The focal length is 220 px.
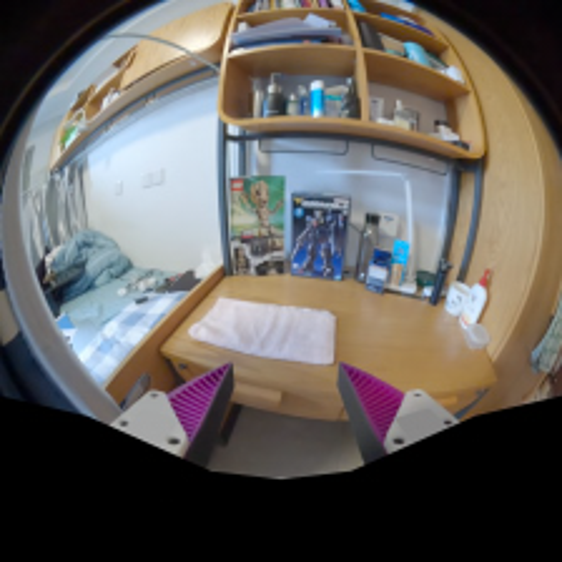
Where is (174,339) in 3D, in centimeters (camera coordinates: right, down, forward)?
(-28.3, 15.8, 51.6)

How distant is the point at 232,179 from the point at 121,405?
29.68 inches

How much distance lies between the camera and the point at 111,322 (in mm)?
614

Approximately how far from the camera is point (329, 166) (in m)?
0.766

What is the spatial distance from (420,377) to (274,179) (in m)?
0.731

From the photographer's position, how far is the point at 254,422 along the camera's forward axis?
0.999 metres

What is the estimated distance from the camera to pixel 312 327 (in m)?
0.549

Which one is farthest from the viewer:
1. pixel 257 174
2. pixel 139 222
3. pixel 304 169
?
pixel 139 222

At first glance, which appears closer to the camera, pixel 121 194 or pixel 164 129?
pixel 164 129

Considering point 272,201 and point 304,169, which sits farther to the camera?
point 304,169

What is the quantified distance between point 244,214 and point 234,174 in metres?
0.244

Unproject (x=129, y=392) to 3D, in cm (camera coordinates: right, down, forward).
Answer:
(-35.7, 26.4, 36.5)

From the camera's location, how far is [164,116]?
0.771 m

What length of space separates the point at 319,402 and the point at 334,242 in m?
0.511

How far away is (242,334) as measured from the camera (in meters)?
0.518

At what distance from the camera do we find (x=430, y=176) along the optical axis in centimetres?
66.7

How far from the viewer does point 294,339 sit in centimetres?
51.0

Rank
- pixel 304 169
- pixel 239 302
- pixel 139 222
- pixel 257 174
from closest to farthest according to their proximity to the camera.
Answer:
pixel 239 302
pixel 304 169
pixel 257 174
pixel 139 222

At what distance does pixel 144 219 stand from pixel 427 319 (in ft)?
4.770

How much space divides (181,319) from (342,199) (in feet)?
2.008

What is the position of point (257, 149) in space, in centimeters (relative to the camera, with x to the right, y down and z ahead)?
(-10.1, -54.4, 79.3)

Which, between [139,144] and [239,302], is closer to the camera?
[239,302]

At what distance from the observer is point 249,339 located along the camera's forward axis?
1.658ft
